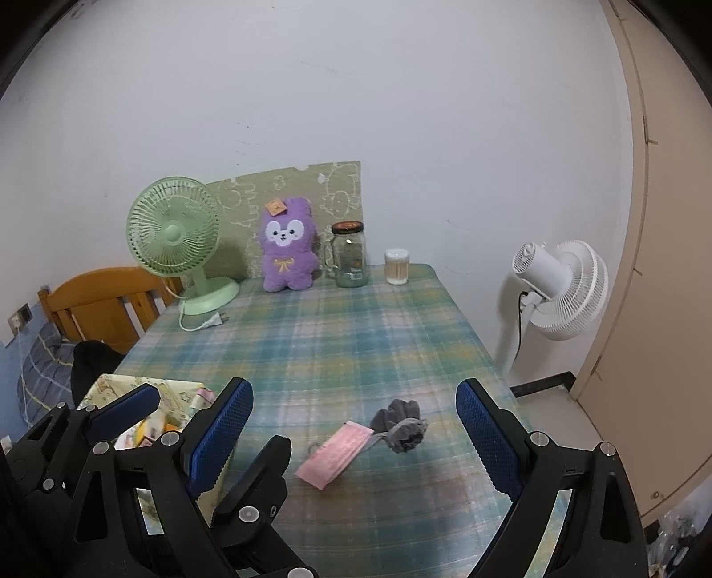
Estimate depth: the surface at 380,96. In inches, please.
It's about 19.7 in away.
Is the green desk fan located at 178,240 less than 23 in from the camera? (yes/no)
Yes
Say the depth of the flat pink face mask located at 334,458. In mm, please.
Estimated at 252 mm.
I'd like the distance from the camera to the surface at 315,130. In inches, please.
It's 21.2 in away.
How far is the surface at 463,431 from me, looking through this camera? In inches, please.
I'd say 11.0 in.
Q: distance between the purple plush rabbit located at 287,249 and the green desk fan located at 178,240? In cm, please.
Just about 24.1 cm.
